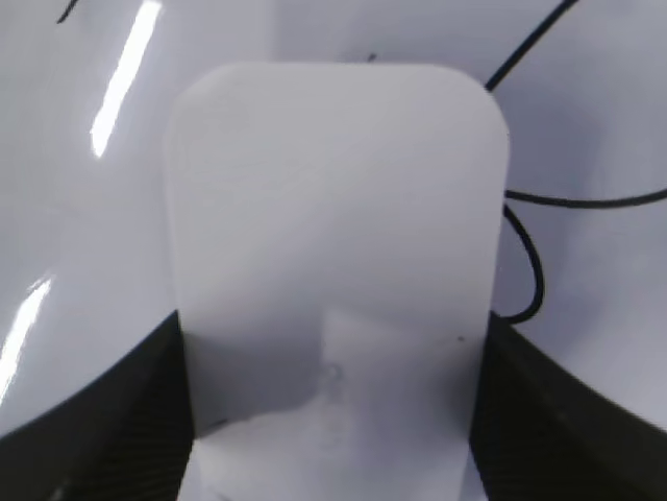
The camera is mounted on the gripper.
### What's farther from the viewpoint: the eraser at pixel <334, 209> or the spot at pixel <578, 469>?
the eraser at pixel <334, 209>

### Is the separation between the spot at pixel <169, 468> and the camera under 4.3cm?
no

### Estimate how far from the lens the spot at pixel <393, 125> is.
8.9cm

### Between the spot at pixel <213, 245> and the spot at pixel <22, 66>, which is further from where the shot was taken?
the spot at pixel <22, 66>

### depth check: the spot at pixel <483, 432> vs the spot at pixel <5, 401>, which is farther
the spot at pixel <5, 401>

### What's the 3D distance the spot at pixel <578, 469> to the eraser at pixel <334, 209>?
5.4cm

